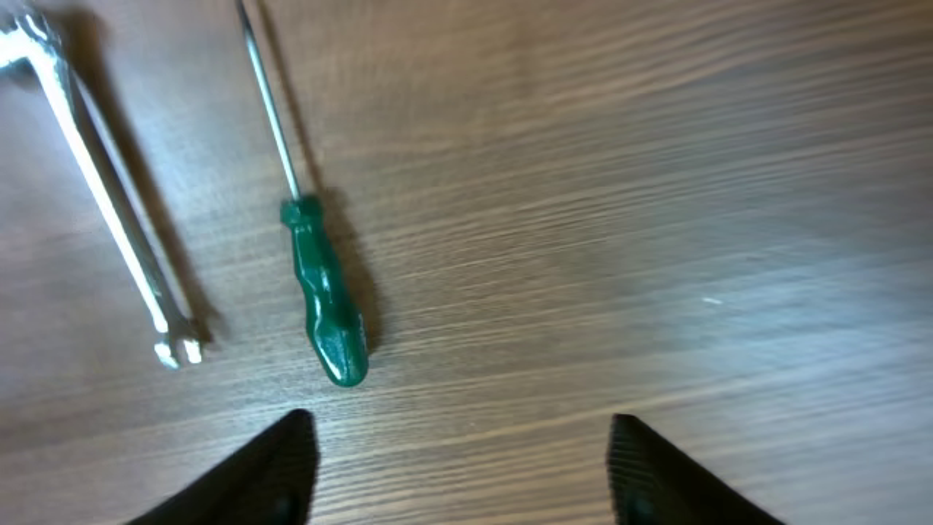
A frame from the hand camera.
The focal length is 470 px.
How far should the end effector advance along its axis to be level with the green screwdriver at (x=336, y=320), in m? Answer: That'd be 0.074 metres.
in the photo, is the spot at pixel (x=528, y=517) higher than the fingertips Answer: No.
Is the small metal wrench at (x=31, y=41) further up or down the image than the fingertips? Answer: In the image, the small metal wrench at (x=31, y=41) appears further up.
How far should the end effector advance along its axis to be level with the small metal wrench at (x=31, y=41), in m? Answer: That'd be 0.087 metres.
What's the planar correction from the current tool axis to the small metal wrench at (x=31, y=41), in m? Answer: Move the gripper 0.134 metres left and 0.073 metres up.
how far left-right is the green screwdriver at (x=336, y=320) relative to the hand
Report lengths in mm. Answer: About 46 millimetres left.
